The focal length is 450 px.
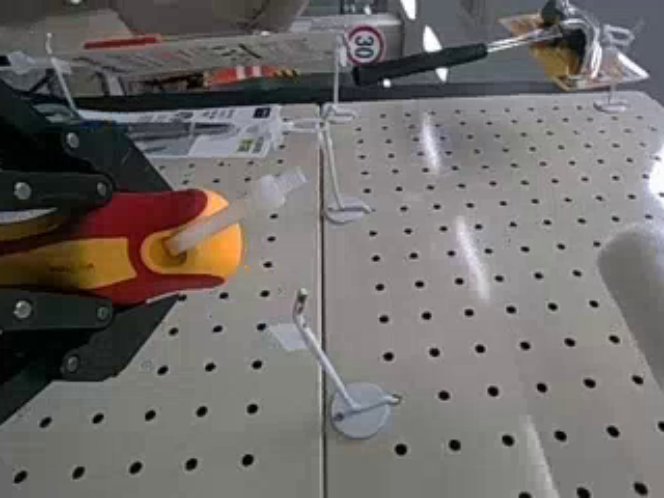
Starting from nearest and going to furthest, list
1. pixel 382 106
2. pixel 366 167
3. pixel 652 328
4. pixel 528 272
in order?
pixel 652 328
pixel 528 272
pixel 366 167
pixel 382 106

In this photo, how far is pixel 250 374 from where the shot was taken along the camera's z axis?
279 mm

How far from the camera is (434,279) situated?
12.83 inches

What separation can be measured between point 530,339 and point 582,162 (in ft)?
0.77

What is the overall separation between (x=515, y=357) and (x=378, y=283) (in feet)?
0.35

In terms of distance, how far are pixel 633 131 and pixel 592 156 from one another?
0.272ft

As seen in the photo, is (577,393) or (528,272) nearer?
(577,393)

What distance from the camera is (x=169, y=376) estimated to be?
0.28 meters

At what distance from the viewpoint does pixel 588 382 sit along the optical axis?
0.26 m

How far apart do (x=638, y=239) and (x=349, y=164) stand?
284 mm

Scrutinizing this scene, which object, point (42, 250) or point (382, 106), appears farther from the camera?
point (382, 106)

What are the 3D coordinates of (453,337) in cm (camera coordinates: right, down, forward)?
(7.9, 5.7, 28.8)

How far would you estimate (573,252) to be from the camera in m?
0.34

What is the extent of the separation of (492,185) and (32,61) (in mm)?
471

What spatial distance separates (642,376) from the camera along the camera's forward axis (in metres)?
0.26

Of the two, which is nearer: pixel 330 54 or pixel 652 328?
pixel 652 328

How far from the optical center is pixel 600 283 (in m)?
0.31

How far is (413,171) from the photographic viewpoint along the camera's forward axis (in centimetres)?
43.1

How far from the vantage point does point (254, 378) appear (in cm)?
27.6

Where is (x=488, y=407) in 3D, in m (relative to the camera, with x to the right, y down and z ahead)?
(0.090, 0.091, 0.252)

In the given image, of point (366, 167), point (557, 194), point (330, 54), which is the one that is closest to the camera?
point (557, 194)

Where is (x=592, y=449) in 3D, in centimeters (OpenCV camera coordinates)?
(13.8, 10.6, 23.0)

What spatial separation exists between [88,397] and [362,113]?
1.297 feet
